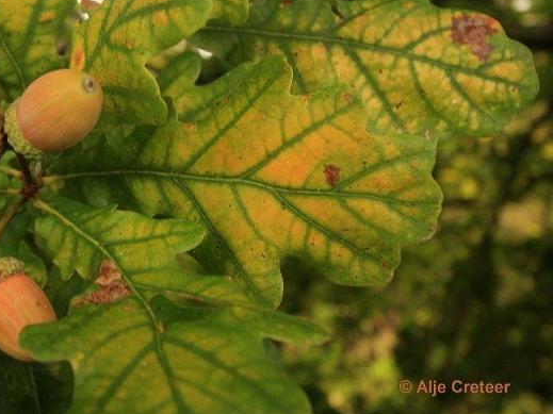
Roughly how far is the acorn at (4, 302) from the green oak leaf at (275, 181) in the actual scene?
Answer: 6.6 centimeters
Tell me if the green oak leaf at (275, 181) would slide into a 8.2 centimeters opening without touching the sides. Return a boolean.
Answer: true
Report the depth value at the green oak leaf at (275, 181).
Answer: 25.4 centimeters
